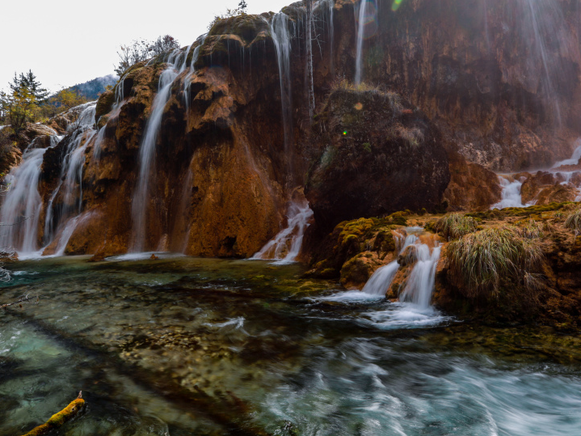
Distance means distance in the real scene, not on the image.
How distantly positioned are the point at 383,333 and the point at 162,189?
15040 mm

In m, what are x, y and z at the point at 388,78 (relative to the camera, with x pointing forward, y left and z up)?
(17.68, -5.18, 7.34)

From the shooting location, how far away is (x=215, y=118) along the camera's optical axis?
15.7 metres

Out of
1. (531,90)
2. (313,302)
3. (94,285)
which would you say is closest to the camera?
(313,302)

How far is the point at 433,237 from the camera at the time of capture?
7389 mm

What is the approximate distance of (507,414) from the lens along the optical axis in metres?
3.26

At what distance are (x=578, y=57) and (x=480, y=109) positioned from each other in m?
6.12

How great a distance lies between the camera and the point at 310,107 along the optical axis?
58.5ft

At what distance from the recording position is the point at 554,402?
133 inches

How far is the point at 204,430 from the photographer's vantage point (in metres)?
2.91

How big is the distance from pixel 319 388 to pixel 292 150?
1523cm

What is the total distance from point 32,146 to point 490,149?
26.3m

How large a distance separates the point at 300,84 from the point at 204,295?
1387 centimetres

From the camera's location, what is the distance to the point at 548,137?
53.1 ft

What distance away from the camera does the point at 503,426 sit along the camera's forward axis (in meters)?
3.09

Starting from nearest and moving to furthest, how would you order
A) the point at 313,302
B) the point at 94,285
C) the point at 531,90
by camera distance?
the point at 313,302 → the point at 94,285 → the point at 531,90

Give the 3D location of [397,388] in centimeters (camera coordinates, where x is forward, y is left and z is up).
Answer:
(374, -122, -195)

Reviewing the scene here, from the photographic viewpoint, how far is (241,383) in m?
3.77

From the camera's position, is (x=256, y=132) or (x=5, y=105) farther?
(x=5, y=105)

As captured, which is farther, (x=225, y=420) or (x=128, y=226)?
(x=128, y=226)

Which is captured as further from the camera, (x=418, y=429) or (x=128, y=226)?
(x=128, y=226)

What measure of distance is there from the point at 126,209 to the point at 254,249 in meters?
7.57

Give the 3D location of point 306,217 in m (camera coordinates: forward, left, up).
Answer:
(15.03, -0.75, 0.03)
